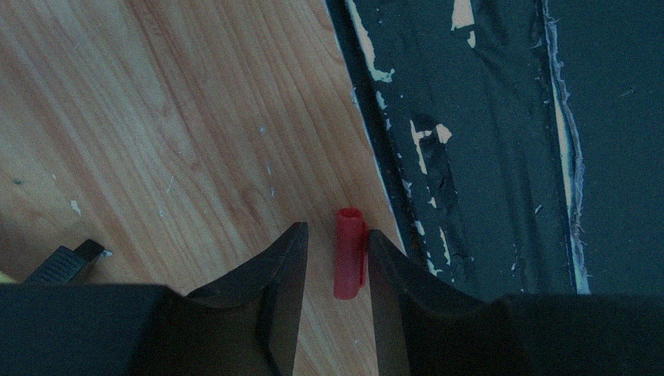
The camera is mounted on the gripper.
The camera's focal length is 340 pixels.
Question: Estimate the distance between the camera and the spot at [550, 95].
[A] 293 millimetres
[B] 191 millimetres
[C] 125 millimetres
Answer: C

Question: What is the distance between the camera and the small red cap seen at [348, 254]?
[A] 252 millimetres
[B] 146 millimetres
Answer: B

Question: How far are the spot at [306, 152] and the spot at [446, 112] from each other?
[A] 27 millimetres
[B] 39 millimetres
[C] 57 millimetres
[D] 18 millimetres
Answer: C

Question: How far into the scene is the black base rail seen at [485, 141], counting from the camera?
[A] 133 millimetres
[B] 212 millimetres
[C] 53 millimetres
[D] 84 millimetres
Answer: A

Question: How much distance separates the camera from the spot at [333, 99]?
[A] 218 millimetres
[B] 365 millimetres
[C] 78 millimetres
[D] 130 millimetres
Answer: D

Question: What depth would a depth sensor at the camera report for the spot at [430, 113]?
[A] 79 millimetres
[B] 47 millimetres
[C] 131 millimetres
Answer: C

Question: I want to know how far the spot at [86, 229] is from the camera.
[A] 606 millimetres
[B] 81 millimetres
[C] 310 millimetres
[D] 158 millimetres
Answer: D

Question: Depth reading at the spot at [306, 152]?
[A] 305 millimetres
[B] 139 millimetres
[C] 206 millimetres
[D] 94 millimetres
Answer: B

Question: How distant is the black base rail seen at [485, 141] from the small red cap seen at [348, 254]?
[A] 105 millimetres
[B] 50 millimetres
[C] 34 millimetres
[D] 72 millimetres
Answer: D

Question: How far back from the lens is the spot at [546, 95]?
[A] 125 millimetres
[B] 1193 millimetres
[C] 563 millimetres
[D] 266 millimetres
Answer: A

